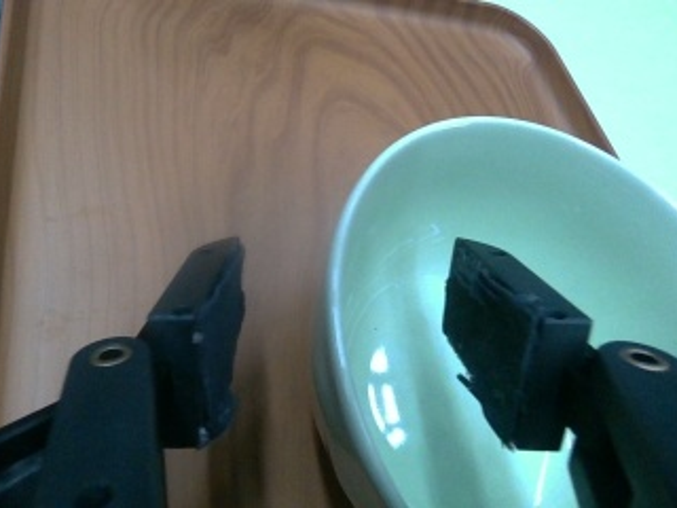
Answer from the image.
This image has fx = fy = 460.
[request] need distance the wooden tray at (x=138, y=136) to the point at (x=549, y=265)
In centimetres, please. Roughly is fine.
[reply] About 15 cm, straight-line.
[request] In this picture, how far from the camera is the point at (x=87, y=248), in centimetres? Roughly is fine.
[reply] Approximately 13 cm.
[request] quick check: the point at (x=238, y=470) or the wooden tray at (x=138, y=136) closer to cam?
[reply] Pretty sure it's the point at (x=238, y=470).
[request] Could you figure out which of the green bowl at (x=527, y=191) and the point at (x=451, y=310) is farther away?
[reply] It's the green bowl at (x=527, y=191).
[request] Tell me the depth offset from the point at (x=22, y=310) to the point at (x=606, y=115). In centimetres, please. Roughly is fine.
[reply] Just about 17 cm.
